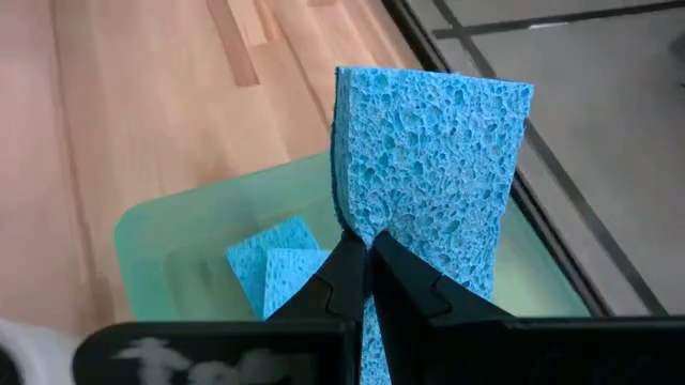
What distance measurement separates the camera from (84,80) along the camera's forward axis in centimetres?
30.8

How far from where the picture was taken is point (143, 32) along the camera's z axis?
1.132 feet

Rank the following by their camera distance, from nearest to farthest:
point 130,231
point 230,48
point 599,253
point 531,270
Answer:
point 130,231, point 531,270, point 230,48, point 599,253

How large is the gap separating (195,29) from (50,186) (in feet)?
0.670

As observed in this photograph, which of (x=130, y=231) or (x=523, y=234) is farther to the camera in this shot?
(x=523, y=234)

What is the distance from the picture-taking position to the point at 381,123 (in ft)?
0.334

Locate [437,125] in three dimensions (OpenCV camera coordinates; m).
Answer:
(0.030, -0.020, 0.108)

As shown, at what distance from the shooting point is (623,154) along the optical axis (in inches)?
64.13

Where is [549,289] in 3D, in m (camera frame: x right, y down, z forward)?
(0.186, 0.088, 0.306)

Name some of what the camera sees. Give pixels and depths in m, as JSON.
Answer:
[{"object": "blue sponge", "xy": [428, 151], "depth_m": 0.108}]

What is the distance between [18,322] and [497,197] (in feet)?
0.946

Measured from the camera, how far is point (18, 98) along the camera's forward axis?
288 mm

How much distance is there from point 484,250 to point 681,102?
2595mm

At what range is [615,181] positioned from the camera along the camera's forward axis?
1.547m

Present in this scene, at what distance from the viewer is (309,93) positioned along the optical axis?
0.352m

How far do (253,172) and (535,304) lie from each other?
0.883 ft

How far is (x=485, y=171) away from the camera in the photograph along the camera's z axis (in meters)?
0.117

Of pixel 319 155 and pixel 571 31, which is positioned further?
pixel 571 31
